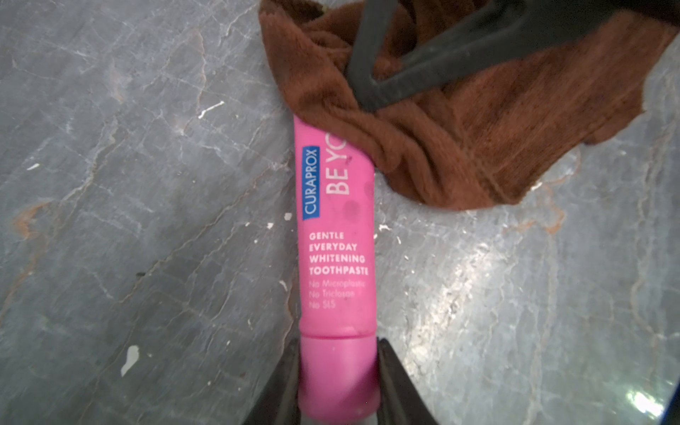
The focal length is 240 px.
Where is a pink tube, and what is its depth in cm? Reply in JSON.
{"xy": [338, 390], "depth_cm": 7.2}
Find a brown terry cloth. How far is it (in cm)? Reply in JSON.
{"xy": [461, 145], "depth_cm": 10.7}
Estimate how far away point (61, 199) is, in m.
0.12
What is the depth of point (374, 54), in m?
0.09
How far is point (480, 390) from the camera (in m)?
0.10
